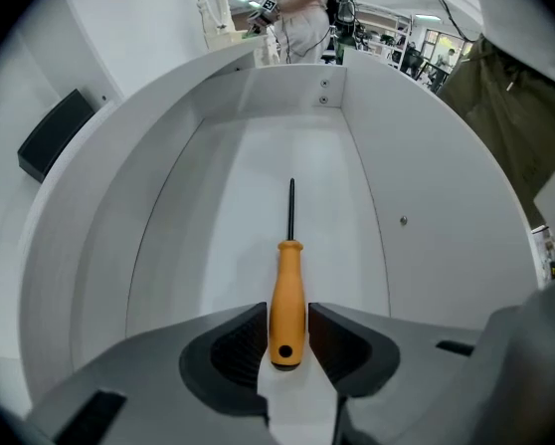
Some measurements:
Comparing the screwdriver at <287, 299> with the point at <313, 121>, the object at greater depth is the point at <313, 121>.
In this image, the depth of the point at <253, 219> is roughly 0.158 m.
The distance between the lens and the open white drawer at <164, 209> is 0.179 m.
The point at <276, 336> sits 0.090 m from the camera.
